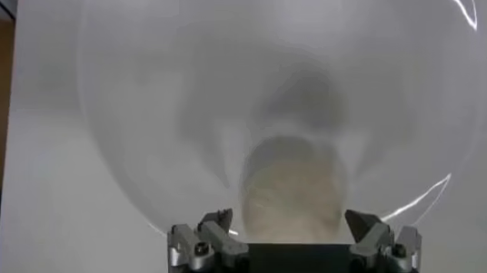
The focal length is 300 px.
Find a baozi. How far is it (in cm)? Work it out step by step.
Pixel: (293, 193)
Edges: (241, 189), (343, 189)
Apparent size = 343 - 241 = 102 px
Physical size: about 9.1 cm
Depth = focal length * physical size / apparent size = 300 * 9.1 / 102 = 26.8 cm
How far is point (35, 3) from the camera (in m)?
0.227
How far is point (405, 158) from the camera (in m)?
0.267
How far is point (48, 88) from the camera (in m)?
0.234
